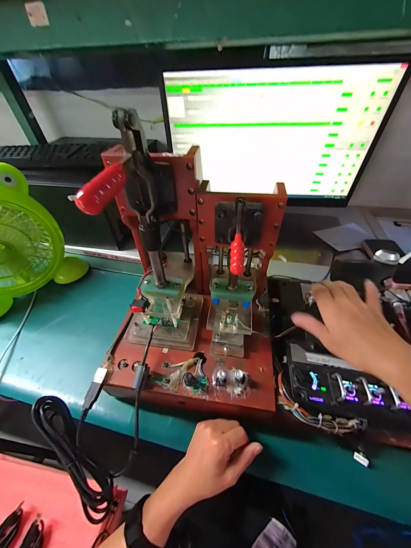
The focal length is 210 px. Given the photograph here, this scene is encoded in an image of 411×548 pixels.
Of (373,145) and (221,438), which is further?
(373,145)

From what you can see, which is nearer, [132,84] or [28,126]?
[132,84]

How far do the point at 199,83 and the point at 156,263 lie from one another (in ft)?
1.414

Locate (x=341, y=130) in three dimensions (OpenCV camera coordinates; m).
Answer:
(0.310, -0.327, 0.480)

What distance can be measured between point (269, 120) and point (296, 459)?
649 mm

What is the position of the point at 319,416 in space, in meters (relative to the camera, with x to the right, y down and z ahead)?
(0.148, 0.184, 0.273)

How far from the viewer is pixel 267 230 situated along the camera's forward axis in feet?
0.866

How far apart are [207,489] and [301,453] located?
14.7 cm

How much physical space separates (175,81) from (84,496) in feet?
2.320

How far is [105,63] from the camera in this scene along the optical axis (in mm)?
647

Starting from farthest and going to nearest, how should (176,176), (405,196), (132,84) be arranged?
(405,196) > (132,84) > (176,176)

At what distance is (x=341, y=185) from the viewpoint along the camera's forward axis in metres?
0.570

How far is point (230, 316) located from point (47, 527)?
1.690 feet

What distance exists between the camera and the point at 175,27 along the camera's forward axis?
1.054ft

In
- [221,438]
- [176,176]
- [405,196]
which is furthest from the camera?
[405,196]

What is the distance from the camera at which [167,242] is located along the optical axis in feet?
2.128

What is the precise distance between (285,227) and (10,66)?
38.74 inches

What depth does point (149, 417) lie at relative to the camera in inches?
12.69

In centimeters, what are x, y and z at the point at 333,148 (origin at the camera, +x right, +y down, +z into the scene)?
(30.7, -30.2, 50.7)

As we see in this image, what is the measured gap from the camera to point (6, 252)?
0.431 m

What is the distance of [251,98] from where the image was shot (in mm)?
462

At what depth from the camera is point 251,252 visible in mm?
345

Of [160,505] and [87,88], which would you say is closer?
[160,505]
